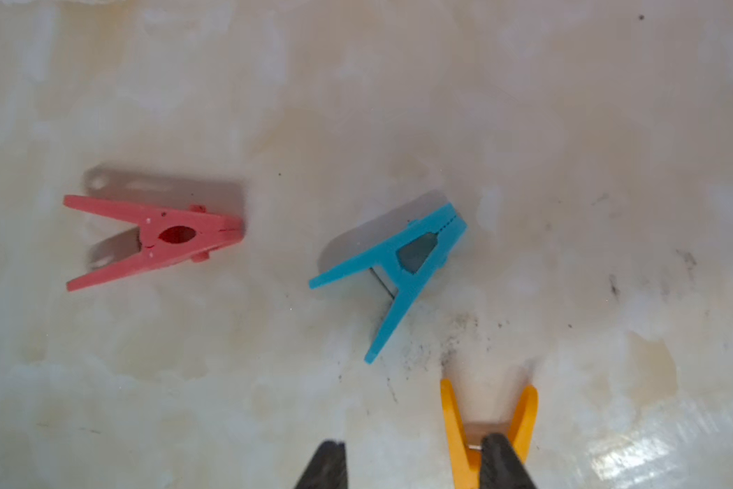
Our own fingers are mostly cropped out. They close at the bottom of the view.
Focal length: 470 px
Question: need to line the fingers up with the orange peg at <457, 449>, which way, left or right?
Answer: right

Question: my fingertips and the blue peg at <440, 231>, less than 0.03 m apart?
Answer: No

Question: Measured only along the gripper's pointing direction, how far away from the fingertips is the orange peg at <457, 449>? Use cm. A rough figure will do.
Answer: 3

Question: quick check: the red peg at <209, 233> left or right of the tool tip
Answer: left

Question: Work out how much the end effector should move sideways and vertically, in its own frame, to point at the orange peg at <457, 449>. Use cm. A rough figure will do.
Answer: right by 1, then down by 4

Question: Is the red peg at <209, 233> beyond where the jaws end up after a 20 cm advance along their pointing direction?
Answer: No

